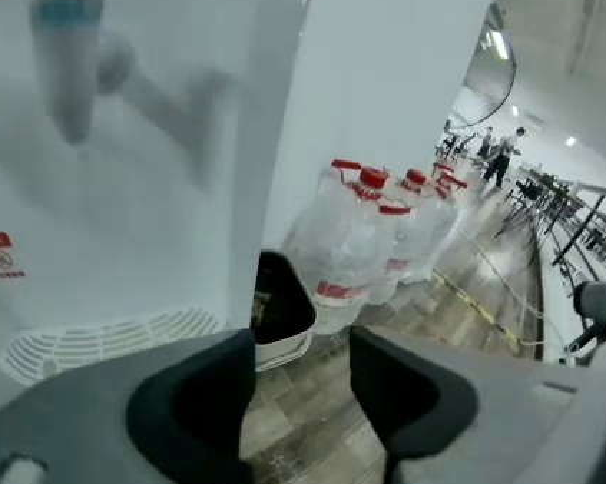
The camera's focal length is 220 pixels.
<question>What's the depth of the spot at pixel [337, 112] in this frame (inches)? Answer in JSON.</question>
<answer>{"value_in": 18.1}</answer>
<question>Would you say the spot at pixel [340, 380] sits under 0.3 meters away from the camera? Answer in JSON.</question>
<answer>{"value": false}</answer>
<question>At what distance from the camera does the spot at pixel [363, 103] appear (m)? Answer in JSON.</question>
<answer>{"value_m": 0.483}</answer>
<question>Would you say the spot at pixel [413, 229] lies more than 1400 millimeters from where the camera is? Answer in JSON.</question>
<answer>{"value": false}</answer>
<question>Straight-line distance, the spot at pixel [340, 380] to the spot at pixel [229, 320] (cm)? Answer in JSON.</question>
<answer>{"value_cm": 54.5}</answer>
